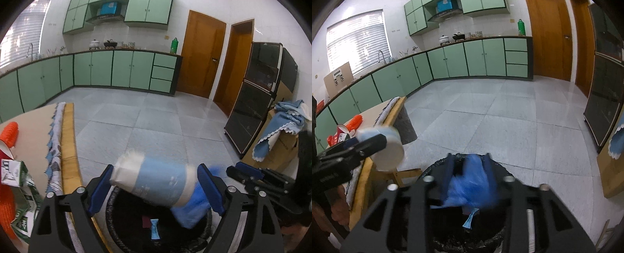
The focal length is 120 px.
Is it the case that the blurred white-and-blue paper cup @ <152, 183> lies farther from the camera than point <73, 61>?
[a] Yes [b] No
b
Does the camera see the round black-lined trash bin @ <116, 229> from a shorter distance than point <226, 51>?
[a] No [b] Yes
b
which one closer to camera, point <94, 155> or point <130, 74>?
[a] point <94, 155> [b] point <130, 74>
a
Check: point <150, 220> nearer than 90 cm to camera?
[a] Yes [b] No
a
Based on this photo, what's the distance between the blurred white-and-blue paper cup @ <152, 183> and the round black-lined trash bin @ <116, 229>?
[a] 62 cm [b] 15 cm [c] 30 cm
c
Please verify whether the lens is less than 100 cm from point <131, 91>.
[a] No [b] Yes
a
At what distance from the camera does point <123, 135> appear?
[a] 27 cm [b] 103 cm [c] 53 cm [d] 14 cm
b
